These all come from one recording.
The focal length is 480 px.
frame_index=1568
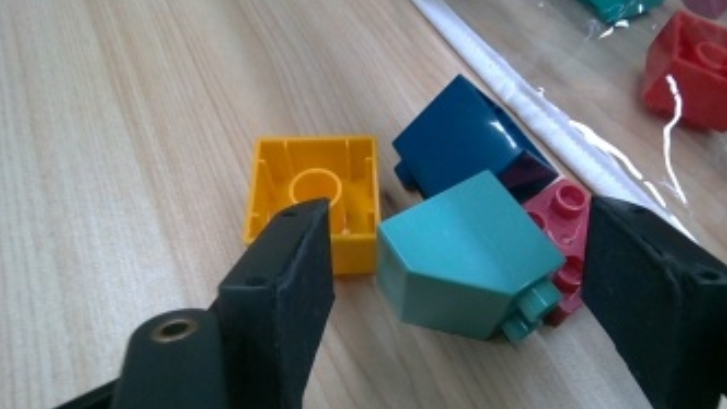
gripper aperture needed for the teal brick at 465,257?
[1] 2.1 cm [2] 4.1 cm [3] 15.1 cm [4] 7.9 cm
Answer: [2] 4.1 cm
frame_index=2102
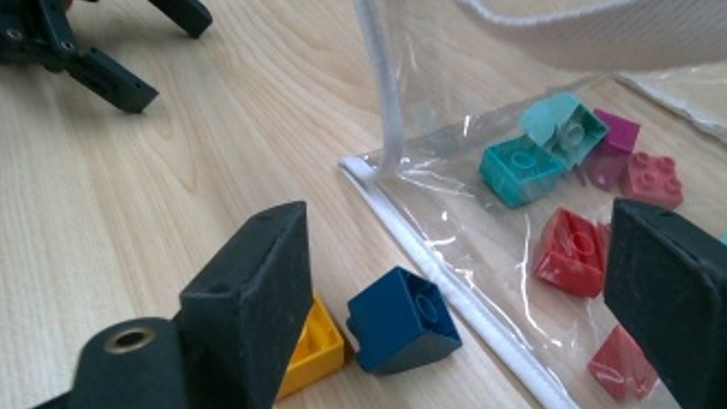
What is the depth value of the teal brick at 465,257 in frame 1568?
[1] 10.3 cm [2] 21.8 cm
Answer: [1] 10.3 cm
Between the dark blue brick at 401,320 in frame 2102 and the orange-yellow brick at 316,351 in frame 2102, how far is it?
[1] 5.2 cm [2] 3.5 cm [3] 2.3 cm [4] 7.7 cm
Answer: [2] 3.5 cm
